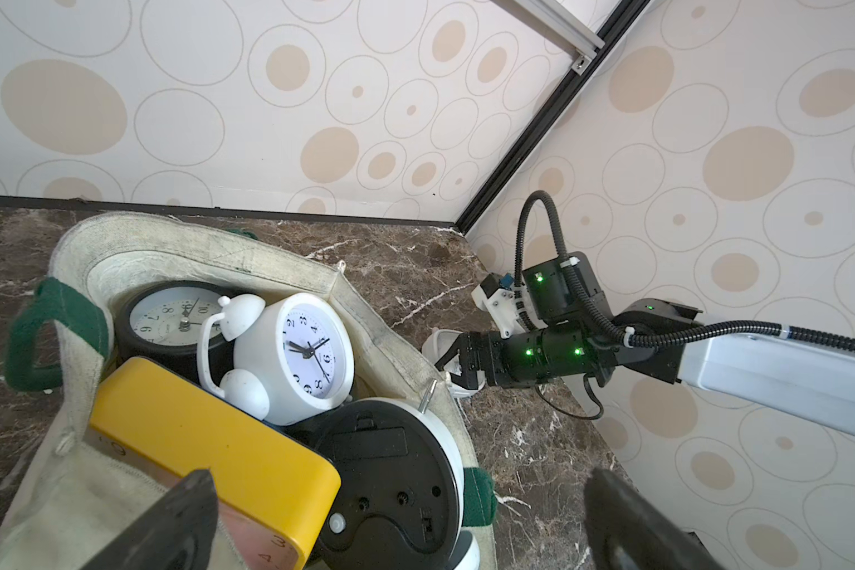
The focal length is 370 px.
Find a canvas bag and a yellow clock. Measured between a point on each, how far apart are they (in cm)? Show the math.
Canvas bag: pixel (80, 498), depth: about 14.9 cm
Yellow clock: pixel (162, 427), depth: about 19.2 cm
Difference across the image: about 1.2 cm
Depth difference = 19.2 - 14.9 = 4.3 cm
Total distance = sqrt(difference across the image^2 + depth difference^2) = sqrt(1.2^2 + 4.3^2) = 4.5 cm
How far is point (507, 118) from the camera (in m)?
0.771
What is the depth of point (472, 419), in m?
0.561
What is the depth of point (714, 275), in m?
0.617
